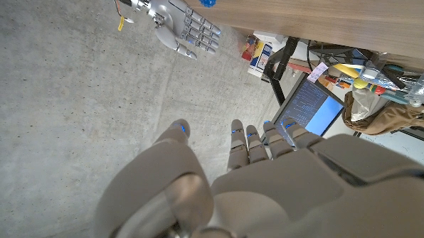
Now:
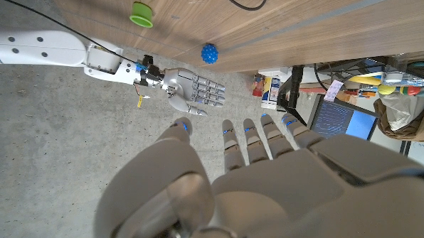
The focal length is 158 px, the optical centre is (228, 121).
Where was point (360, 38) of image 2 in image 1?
[358, 25]
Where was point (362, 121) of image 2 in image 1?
[331, 107]
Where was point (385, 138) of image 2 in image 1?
[343, 126]
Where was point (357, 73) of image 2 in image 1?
[342, 61]
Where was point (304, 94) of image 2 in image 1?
[289, 70]
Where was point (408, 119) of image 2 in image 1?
[366, 114]
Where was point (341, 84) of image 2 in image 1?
[326, 68]
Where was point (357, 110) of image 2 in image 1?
[331, 96]
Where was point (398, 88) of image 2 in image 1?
[369, 85]
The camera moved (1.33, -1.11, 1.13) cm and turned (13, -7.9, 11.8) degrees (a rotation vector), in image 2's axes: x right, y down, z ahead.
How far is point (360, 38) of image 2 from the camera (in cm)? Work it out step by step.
Match in image 1: (358, 25)
Lens distortion: small, but non-square pixels can throw off triangulation
Estimated depth ≈ 36.4 cm
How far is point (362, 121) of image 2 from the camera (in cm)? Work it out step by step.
Match in image 1: (331, 107)
Lens distortion: small
Corrected for the turn = (331, 107) rotated by (-13, 7.9, -11.8) degrees = (362, 118)
Parallax in y = 118 − 121 = -3 px, too small to triangulate
Estimated depth ≈ 83.9 cm
